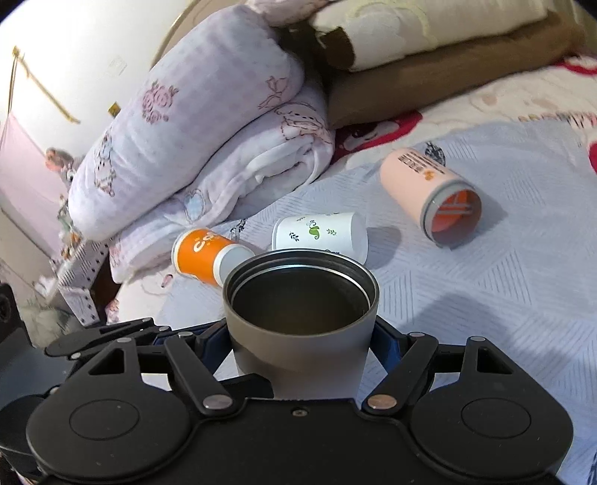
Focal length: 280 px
Between pixel (370, 415) and pixel (184, 356), how far is it?
A. 30 millimetres B. 59 millimetres
Answer:
B.
In terms of depth, which comes first from the camera: pixel (184, 356) or pixel (162, 256)?
A. pixel (162, 256) B. pixel (184, 356)
Answer:
B.
Which of pixel (163, 64) and pixel (166, 343) is at the front, depth-wise?
A. pixel (163, 64) B. pixel (166, 343)
Answer:
B.
